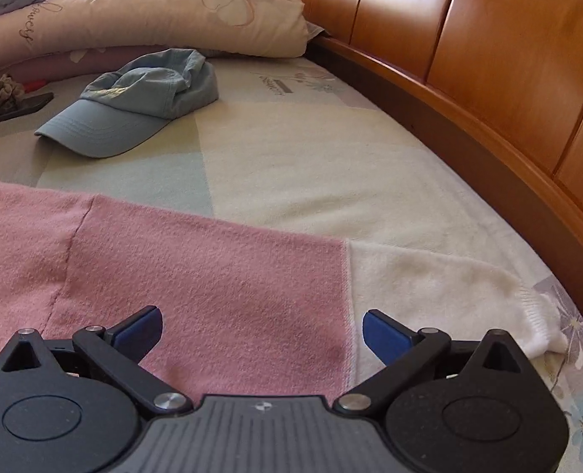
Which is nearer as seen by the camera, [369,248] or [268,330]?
[268,330]

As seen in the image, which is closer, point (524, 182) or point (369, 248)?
point (369, 248)

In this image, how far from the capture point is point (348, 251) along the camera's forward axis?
21.5 centimetres

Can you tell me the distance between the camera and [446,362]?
8.0 cm

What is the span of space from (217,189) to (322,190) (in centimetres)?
9.2

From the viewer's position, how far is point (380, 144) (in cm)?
37.4

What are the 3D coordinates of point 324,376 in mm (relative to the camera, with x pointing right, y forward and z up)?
(18, 146, -70)

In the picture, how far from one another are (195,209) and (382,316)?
0.171 m

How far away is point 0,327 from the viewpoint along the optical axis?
0.397ft

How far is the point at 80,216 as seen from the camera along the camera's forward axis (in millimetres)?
192

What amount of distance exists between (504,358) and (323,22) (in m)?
0.839

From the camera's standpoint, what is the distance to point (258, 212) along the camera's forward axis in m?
0.244

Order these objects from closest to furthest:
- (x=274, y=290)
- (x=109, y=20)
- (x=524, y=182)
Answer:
(x=274, y=290) < (x=524, y=182) < (x=109, y=20)

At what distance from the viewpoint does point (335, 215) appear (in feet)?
0.831

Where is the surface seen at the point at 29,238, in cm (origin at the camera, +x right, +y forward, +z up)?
(-19.1, 17.1, -0.1)

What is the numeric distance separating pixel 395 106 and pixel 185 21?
1.349 feet

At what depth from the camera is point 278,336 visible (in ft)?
0.525

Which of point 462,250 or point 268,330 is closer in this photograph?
point 268,330

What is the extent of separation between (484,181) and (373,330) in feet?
1.060

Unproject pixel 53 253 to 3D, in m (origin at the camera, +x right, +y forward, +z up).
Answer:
(-0.158, 0.165, -0.012)

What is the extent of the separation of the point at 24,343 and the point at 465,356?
126 mm

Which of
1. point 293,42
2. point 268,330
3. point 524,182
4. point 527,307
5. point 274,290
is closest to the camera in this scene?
point 268,330

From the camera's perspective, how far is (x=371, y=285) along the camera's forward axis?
0.648 feet
